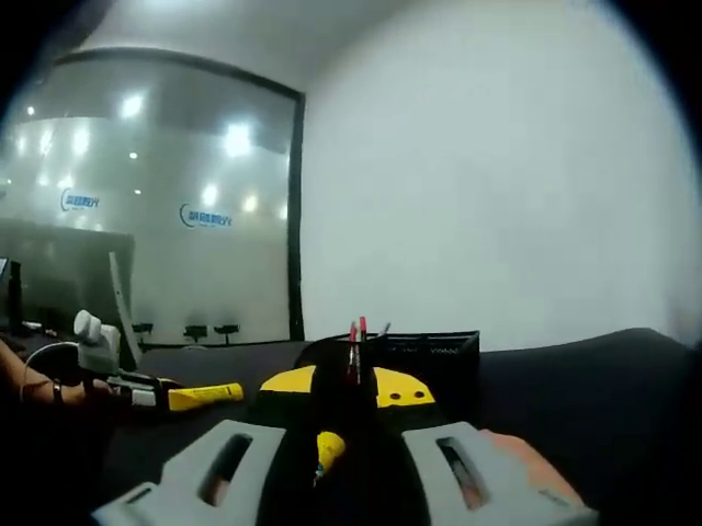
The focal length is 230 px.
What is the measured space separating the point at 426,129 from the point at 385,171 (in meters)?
0.21

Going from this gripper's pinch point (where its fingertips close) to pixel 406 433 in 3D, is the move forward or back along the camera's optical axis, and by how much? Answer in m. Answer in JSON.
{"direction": "back", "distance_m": 0.072}

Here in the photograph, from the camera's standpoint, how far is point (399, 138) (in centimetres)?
70.9

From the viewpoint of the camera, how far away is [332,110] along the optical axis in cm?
102.9

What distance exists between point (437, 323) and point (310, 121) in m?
1.26

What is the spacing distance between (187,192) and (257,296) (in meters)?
0.57

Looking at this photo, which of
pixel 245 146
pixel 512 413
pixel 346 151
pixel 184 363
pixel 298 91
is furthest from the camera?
pixel 298 91

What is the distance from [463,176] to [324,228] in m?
0.61

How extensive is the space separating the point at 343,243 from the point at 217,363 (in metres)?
0.61

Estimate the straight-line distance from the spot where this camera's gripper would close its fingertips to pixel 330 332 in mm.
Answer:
812

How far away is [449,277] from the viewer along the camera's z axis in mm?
569

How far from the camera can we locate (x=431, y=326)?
59.4 cm

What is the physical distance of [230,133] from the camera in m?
0.96

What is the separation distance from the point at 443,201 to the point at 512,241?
225 millimetres

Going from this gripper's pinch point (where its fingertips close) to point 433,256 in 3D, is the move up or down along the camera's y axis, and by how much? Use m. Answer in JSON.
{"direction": "up", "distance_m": 0.069}

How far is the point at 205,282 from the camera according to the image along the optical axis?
816 millimetres

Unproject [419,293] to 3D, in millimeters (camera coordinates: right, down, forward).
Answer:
(200, 88, 633)

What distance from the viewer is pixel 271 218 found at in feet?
3.52

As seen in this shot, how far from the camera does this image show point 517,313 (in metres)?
0.42

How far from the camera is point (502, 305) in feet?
1.49

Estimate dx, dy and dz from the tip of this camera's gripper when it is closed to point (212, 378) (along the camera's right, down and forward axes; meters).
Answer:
(-0.295, 0.187, 0.249)

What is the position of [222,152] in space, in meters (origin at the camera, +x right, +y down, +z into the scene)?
(-0.621, -0.536, 0.924)

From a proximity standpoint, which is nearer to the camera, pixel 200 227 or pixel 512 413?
pixel 512 413

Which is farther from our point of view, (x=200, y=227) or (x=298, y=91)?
(x=298, y=91)

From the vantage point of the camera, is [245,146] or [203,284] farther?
[245,146]

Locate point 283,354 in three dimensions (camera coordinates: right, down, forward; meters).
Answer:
(-0.207, 0.294, 0.674)

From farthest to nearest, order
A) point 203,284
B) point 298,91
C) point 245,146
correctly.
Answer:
point 298,91 > point 245,146 > point 203,284
